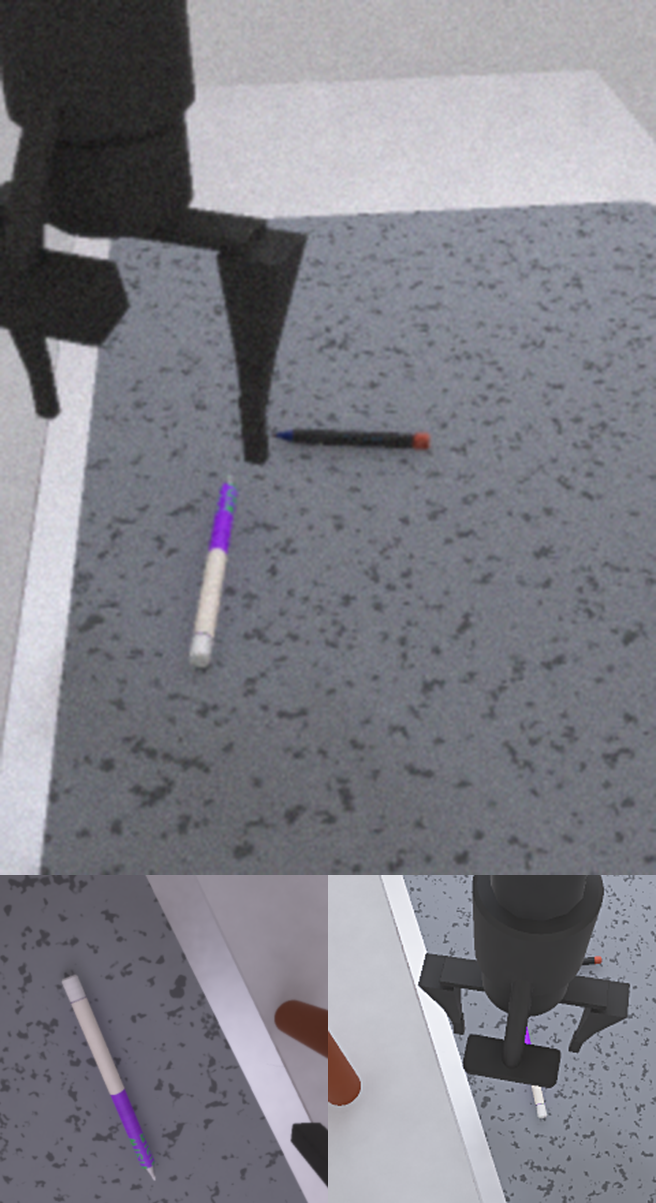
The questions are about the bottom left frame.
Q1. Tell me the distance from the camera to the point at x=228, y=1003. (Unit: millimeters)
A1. 194 mm

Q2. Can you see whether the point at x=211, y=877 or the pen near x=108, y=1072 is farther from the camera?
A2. The point at x=211, y=877

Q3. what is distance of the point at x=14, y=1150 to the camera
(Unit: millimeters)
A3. 213 mm

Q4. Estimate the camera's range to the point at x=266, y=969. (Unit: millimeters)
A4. 813 mm

